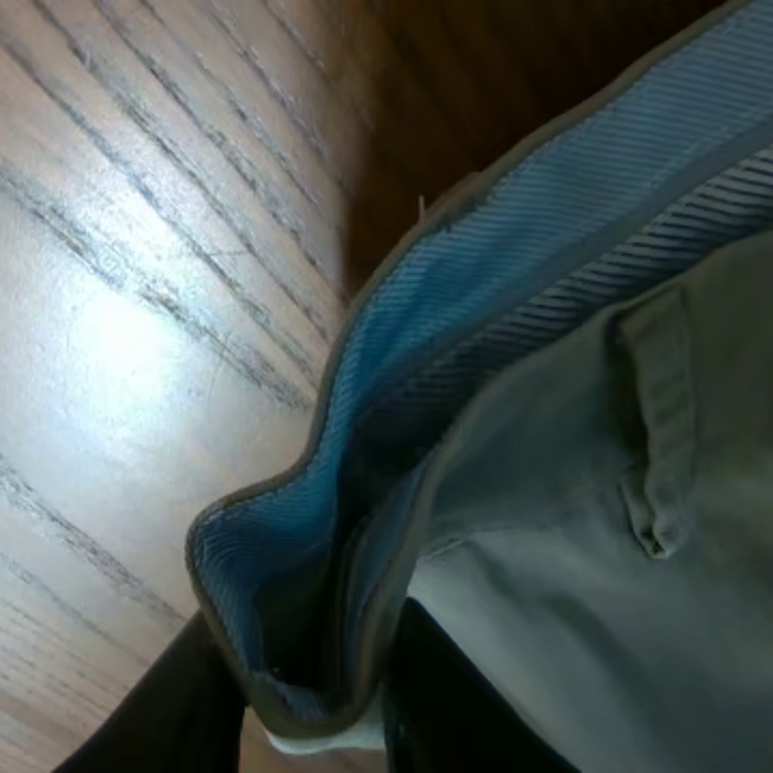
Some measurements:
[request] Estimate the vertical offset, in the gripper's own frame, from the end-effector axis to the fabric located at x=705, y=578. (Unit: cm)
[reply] The gripper should go 2.5 centimetres down.
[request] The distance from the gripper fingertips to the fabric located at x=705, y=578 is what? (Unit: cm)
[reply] The fabric located at x=705, y=578 is 9.4 centimetres away.
